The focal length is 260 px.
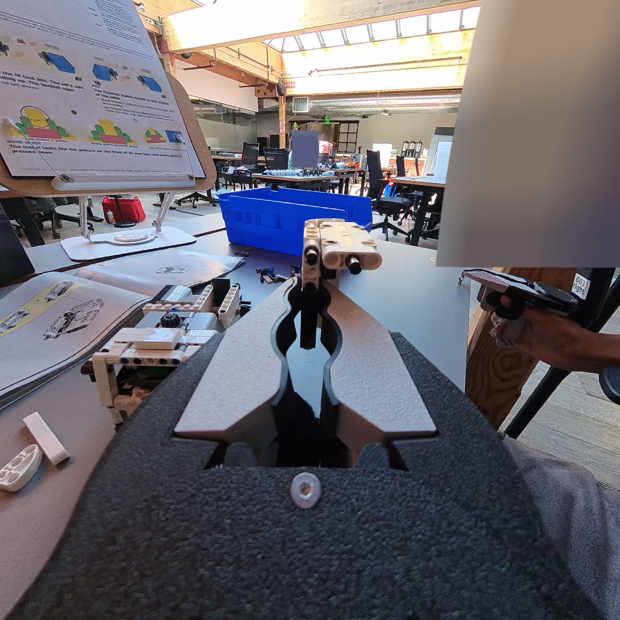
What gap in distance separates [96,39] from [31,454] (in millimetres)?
646

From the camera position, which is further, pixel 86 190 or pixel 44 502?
pixel 86 190

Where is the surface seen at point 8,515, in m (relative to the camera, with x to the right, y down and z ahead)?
(-0.168, 0.114, 0.145)

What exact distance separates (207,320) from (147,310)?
0.195 ft

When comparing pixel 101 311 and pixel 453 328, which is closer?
pixel 101 311

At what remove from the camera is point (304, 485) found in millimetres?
52

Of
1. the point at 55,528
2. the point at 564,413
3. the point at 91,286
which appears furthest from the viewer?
the point at 564,413

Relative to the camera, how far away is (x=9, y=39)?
36.9 centimetres

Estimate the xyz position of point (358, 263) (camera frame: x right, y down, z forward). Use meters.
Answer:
(0.019, -0.018, 0.102)

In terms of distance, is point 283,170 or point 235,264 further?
point 283,170

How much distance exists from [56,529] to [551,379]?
0.799 m

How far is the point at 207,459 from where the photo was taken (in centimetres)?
5.8

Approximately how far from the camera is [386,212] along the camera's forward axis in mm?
3284

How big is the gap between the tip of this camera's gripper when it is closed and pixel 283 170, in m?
3.870

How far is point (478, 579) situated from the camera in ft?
0.131

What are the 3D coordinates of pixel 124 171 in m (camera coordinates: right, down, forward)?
(-0.315, -0.235, 0.442)

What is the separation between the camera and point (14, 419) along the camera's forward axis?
0.194 meters

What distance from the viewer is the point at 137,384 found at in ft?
0.606

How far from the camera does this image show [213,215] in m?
0.828

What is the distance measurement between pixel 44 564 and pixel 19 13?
0.682 m

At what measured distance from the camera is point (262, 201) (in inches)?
19.72

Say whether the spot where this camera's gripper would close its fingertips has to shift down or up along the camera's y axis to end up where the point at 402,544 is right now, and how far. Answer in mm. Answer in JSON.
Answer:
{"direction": "down", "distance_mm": 53}

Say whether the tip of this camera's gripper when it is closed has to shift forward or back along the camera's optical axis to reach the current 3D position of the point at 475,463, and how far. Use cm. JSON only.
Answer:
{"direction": "back", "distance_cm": 9.5}

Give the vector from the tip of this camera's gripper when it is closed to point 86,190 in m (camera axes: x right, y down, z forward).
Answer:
(-0.348, -0.171, 0.252)

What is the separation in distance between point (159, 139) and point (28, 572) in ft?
1.963

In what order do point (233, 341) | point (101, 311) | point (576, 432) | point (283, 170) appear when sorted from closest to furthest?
point (233, 341), point (101, 311), point (576, 432), point (283, 170)

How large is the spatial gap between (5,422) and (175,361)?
0.478 feet
